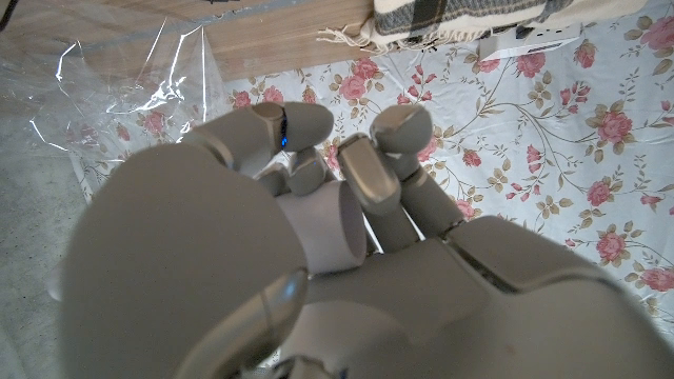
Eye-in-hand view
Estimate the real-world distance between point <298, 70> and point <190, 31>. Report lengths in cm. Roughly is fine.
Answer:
27
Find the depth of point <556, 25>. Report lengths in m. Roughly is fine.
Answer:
0.35
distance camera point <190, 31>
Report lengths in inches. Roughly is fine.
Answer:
13
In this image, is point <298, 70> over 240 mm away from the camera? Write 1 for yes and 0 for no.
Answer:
1
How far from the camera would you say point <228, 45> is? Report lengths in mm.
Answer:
400
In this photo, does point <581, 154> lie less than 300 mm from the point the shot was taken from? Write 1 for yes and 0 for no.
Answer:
0
